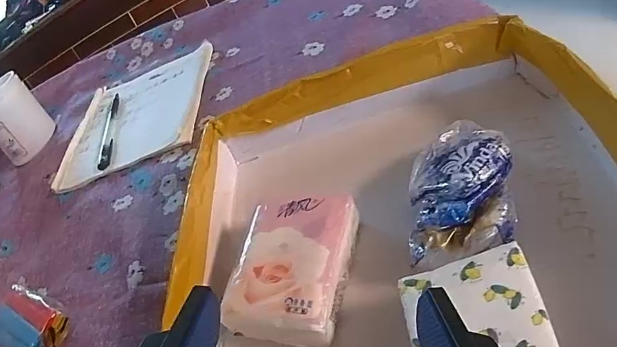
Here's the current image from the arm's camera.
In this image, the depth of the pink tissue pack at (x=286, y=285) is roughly 0.190 m.
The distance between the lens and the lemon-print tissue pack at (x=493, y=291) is 0.149 m.
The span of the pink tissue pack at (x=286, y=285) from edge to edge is 0.053 m.
